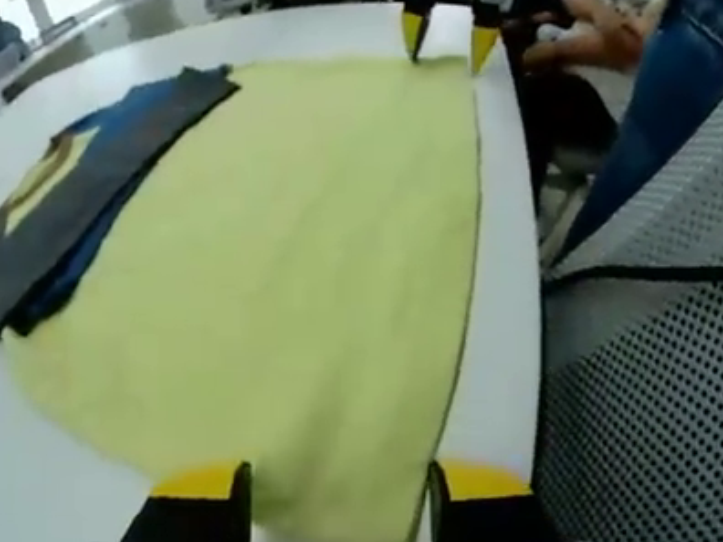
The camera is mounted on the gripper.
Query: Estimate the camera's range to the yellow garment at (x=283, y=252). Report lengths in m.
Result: 0.185 m
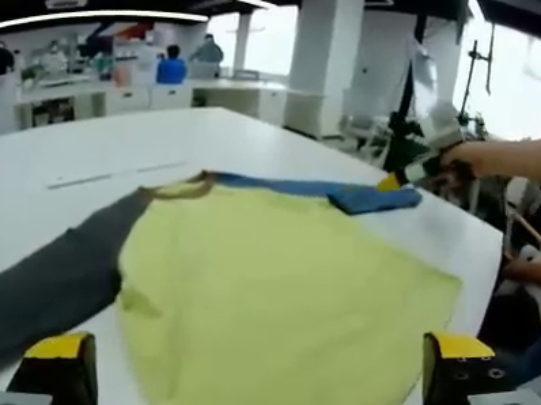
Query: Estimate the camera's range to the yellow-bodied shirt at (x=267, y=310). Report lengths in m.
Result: 0.253 m
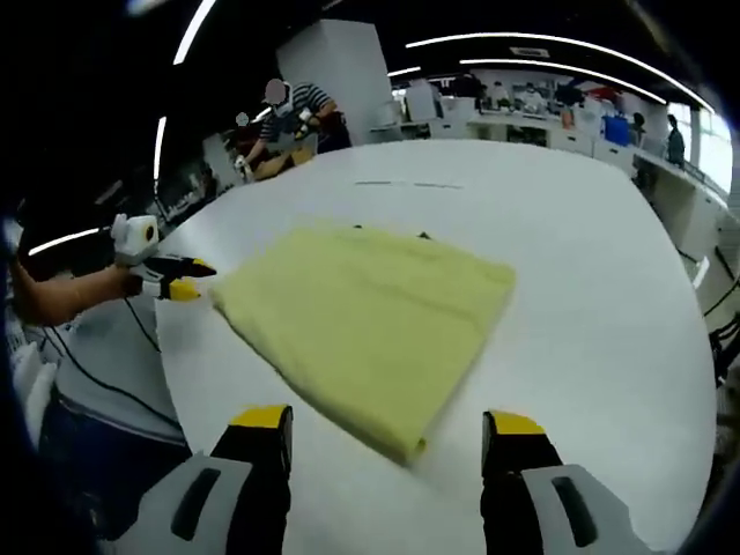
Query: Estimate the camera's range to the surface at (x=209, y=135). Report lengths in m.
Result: 3.362 m
